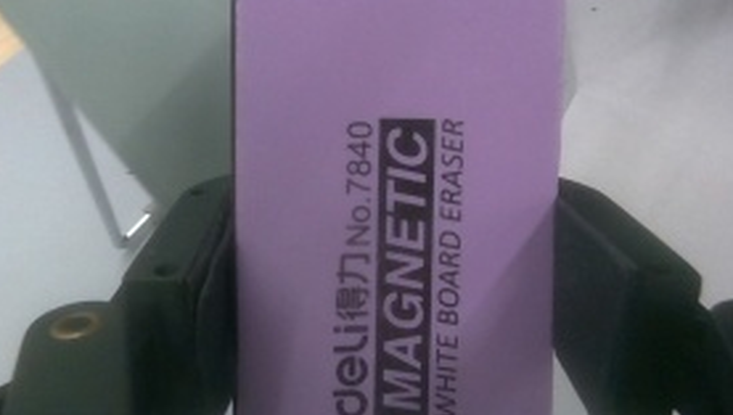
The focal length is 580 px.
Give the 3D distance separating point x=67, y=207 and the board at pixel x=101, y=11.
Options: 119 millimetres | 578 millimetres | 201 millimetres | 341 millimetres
201 millimetres
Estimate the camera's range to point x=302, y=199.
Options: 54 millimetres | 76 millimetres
76 millimetres
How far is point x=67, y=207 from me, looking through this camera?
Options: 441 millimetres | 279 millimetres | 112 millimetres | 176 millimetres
279 millimetres
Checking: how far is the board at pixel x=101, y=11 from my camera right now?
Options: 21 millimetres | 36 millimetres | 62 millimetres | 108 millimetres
108 millimetres
